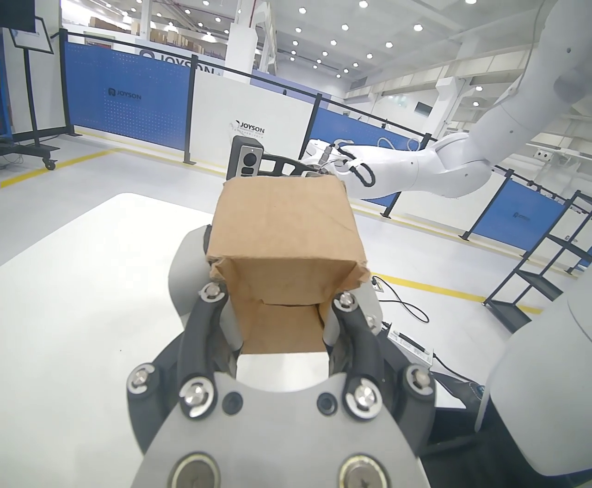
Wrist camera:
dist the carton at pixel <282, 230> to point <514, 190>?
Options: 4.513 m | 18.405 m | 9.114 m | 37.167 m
4.513 m
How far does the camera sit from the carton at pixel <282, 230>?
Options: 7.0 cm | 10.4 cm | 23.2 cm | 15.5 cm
10.4 cm
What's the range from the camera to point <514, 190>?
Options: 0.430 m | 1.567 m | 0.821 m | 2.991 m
2.991 m
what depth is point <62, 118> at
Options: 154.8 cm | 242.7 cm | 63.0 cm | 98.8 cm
242.7 cm
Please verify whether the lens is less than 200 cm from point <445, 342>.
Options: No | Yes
Yes
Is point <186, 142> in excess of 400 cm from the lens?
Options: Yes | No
No
